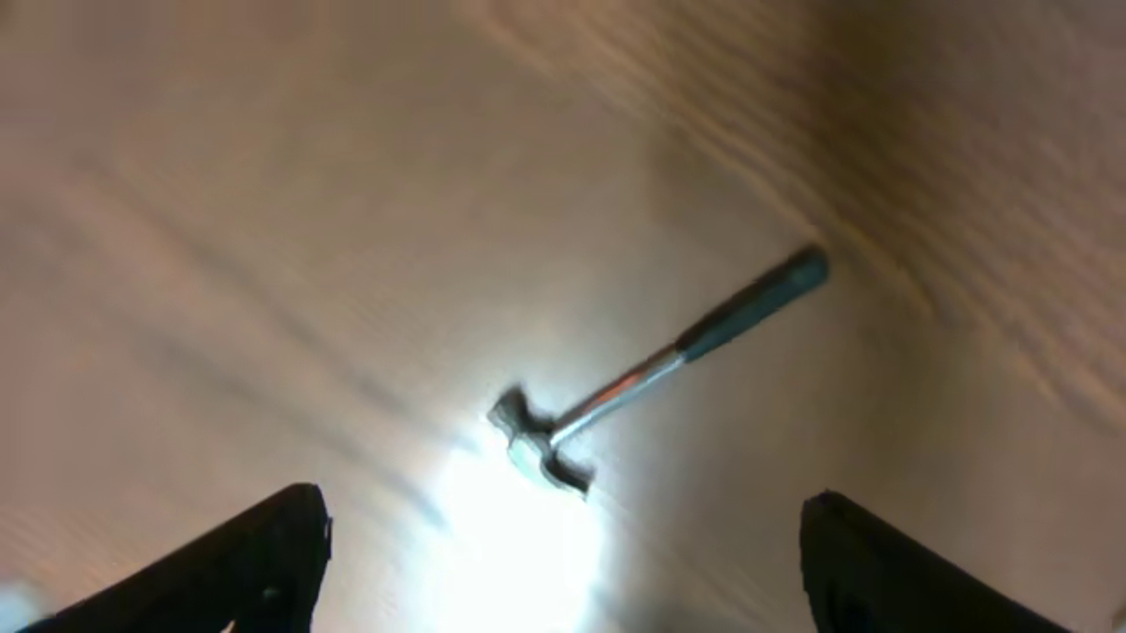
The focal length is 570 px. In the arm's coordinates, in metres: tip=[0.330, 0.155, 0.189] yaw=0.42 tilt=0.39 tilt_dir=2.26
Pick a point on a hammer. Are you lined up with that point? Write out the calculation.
Hammer: at (651, 380)
Going straight down, the gripper lands at: (607, 350)
Error right in the image: about 0.023 m
Error up in the image: about -0.015 m
Image right, in the arm's axes = (cos(yaw), sin(yaw)) = (cos(0.42), sin(0.42)) = (0.913, 0.408)
Image up, in the arm's axes = (-sin(yaw), cos(yaw)) = (-0.408, 0.913)
Move = error right * image right + error up * image up = 0.023 * (0.913, 0.408) + (-0.015) * (-0.408, 0.913) = (0.027, -0.004) m
Target = tip + move = (0.330, 0.155) + (0.027, -0.004) = (0.357, 0.151) m
Distance to move = sqrt(0.027^2 + (-0.004)^2) = 0.027 m
Lined up (within 0.02 m)? 0.027 >= 0.02, so no
